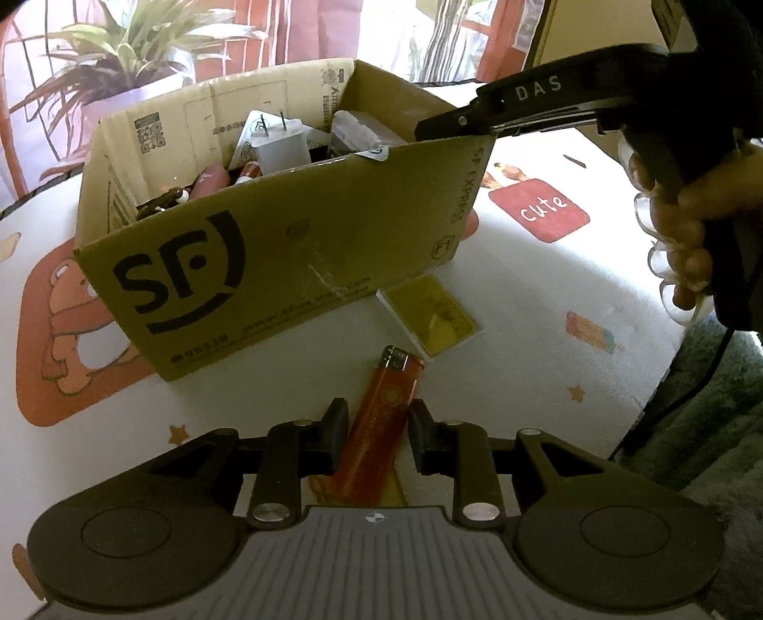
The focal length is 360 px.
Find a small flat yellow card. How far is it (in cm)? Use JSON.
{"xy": [429, 315], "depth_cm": 21.6}
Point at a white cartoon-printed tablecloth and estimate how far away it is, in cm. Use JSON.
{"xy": [524, 334], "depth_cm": 21.5}
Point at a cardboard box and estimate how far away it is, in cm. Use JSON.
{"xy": [285, 253], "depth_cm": 15.1}
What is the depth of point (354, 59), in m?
0.229
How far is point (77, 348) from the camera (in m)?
0.173
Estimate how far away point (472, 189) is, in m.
0.191
